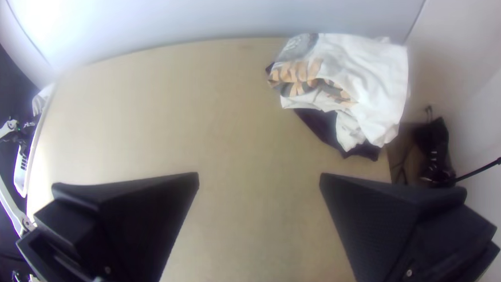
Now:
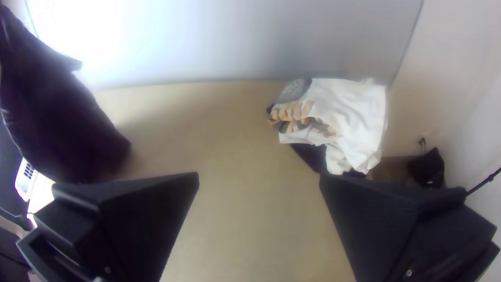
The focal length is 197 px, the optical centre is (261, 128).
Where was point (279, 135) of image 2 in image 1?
[281, 99]
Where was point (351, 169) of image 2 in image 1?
[366, 142]
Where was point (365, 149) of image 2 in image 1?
[384, 120]
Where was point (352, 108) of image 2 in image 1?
[369, 70]
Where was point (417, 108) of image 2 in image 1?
[426, 74]
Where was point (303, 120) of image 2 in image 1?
[310, 82]
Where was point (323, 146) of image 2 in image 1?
[333, 112]
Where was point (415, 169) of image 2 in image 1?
[420, 137]
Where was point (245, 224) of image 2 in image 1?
[244, 206]
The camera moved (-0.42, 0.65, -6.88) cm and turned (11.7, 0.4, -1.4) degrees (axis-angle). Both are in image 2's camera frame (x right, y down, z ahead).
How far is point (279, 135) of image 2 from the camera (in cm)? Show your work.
Same point in image 1: (281, 99)
Lens distortion: small
Corrected for the turn = (281, 99) rotated by (-11.7, -0.4, 1.4) degrees = (280, 140)
Shift in y = 140 - 135 = 5 px, too small to triangulate
Depth ≈ 48.1 cm
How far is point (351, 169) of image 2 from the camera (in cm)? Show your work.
Same point in image 1: (366, 142)
Lens distortion: too large to triangulate
Depth ≈ 38.9 cm
